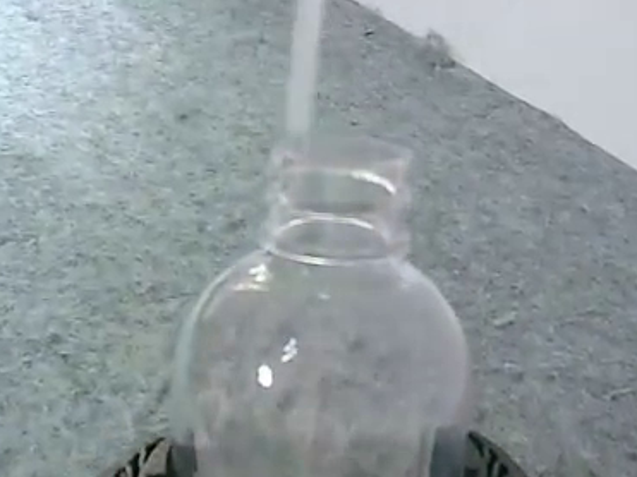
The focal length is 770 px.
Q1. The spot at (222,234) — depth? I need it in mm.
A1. 424 mm

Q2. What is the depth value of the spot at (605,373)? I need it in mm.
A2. 399 mm

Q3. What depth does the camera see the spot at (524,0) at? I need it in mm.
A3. 605 mm

